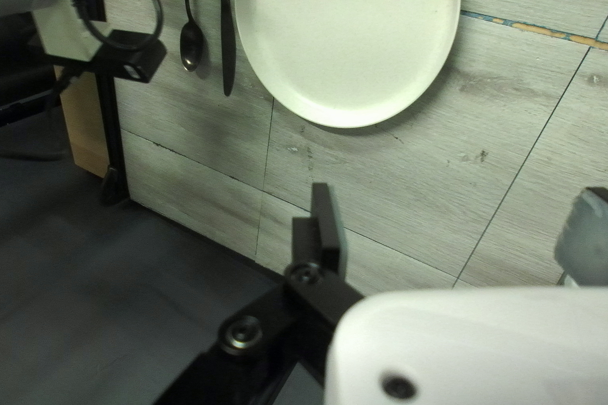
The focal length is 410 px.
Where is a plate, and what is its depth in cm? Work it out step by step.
Pixel: (354, 53)
Edge pixels: (250, 64), (444, 64)
Size in the image = 444 − 250 = 194 px
Physical size ≈ 23.1 cm
Depth = focal length × physical size ÷ size in the image = 410 × 23.1 ÷ 194 = 48.8 cm
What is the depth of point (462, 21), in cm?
39.5
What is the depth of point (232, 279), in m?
0.79
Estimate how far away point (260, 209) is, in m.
0.67
